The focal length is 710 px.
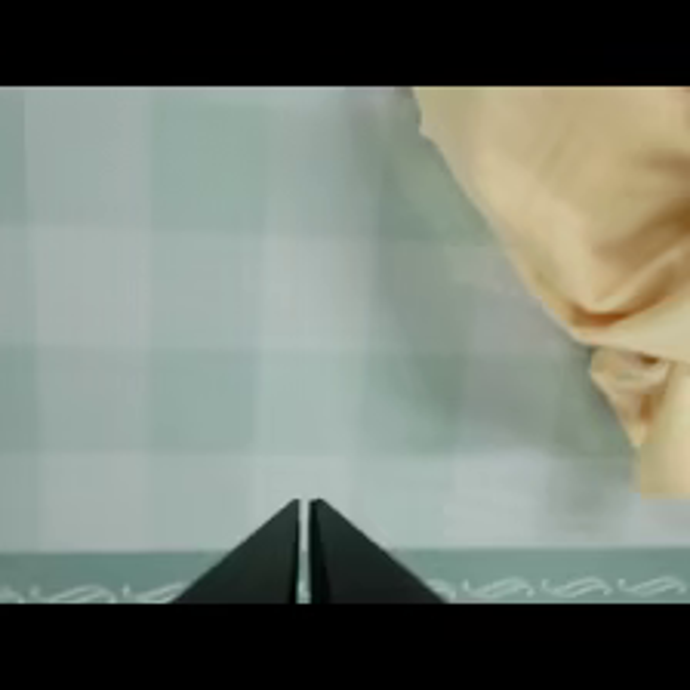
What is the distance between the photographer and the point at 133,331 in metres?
0.265

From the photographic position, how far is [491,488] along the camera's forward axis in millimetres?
299

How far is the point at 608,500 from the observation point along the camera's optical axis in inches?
12.08

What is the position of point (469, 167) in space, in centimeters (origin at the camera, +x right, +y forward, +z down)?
(6.0, 24.8, -7.6)

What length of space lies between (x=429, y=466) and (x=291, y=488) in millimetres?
58

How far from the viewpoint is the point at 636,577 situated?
320mm

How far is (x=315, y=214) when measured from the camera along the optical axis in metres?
0.260

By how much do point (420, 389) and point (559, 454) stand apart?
69 millimetres

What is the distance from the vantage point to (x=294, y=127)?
0.821 ft

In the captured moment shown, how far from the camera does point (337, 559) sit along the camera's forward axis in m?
0.151

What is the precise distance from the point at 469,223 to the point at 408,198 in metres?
0.026

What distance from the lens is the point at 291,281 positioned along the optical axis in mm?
267

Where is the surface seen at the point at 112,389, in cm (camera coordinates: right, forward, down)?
(-7.2, 27.1, 0.2)

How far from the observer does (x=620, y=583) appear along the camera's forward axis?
320 millimetres

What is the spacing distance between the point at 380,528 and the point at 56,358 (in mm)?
148

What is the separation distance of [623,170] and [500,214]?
4.5cm

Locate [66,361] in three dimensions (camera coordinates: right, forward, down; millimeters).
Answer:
(-88, 265, -8)

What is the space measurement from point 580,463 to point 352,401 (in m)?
0.104
